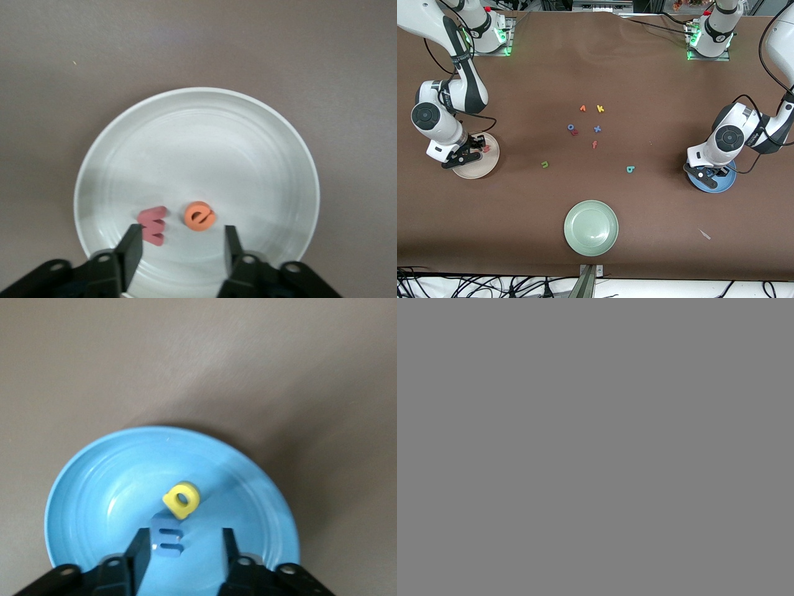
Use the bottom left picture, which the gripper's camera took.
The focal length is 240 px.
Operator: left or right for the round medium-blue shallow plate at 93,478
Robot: left
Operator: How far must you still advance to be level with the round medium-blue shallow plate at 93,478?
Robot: approximately 1.2 in
